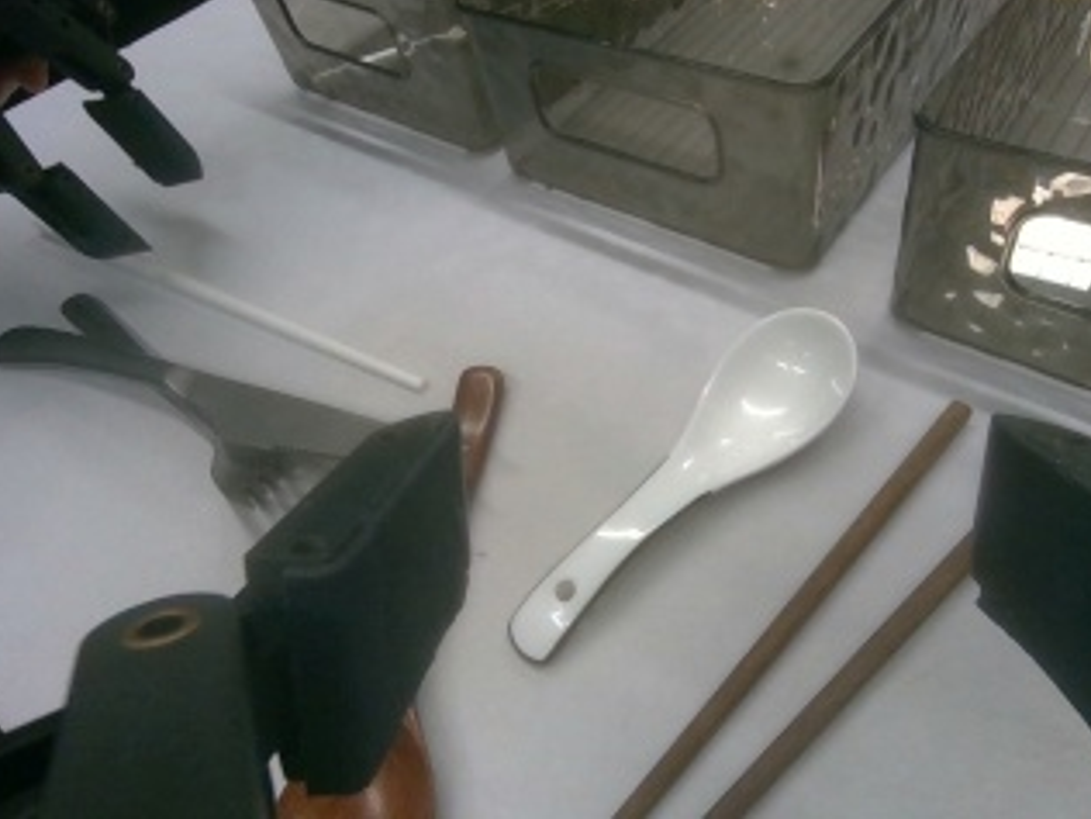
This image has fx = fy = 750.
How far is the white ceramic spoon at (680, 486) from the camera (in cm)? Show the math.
Actual span ~ 14.0 cm
Edges: (517, 649), (840, 327)
Apparent span = sqrt((840 - 517)**2 + (649 - 327)**2) = 456 px
Distance from the camera = focal length * actual span / apparent span = 750 * 14.0 / 456 = 23.0 cm
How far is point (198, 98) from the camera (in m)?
0.417
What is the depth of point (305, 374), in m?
0.281
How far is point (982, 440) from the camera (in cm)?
23.0
